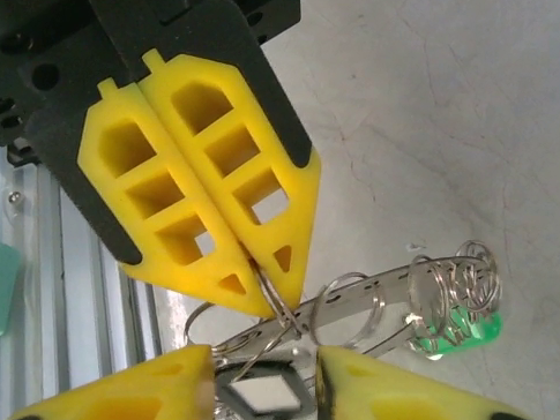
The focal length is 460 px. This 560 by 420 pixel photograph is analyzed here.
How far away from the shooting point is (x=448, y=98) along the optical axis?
0.313 meters

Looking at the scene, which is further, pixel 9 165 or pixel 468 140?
pixel 9 165

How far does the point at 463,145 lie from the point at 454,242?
0.221 ft

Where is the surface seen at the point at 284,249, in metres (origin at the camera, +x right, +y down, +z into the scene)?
(0.001, 0.009, 0.107)

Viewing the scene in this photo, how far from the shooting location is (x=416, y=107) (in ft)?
1.030

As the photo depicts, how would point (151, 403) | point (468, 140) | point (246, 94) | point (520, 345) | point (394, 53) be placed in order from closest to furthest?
point (151, 403) < point (246, 94) < point (520, 345) < point (468, 140) < point (394, 53)

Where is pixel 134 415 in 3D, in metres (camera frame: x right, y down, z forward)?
(-0.023, 0.033, 0.071)

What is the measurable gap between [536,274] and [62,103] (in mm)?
255

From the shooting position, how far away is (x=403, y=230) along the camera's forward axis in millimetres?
280

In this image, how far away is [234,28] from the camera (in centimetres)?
9.4

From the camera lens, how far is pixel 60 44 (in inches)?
3.84

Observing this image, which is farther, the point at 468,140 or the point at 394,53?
the point at 394,53

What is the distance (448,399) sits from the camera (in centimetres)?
6.9

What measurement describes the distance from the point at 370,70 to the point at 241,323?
202mm

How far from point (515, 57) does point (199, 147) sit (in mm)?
299

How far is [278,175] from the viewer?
0.332ft

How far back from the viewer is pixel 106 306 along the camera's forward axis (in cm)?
29.4

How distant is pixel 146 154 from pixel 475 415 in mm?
82

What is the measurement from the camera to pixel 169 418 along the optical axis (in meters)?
0.064

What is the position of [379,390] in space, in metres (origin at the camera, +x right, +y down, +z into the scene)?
(0.015, 0.028, 0.072)

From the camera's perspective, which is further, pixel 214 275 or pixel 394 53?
pixel 394 53

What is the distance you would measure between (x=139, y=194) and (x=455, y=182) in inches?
9.18

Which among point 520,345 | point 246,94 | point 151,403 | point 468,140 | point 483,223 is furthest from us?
point 468,140
